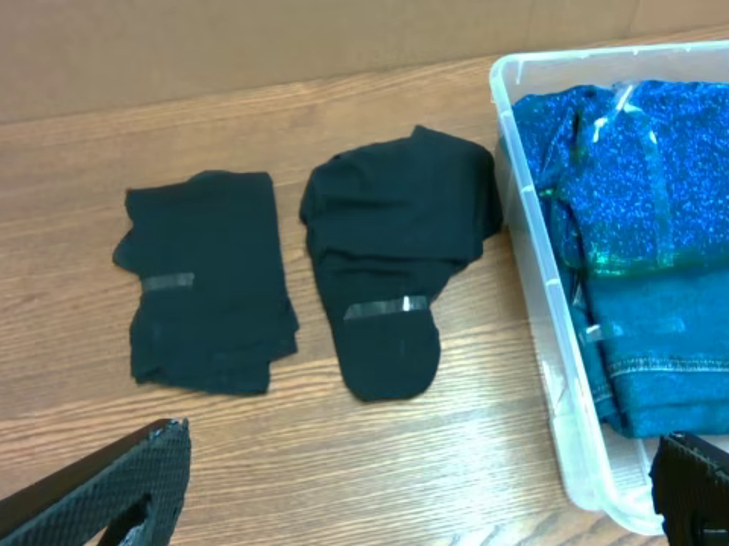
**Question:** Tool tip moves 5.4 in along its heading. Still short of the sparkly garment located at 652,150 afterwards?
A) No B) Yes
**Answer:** B

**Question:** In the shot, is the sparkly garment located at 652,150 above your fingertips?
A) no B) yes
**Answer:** B

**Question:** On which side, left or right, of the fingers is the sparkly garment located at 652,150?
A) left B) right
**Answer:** B

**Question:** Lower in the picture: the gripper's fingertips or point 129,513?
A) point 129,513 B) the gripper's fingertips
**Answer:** A

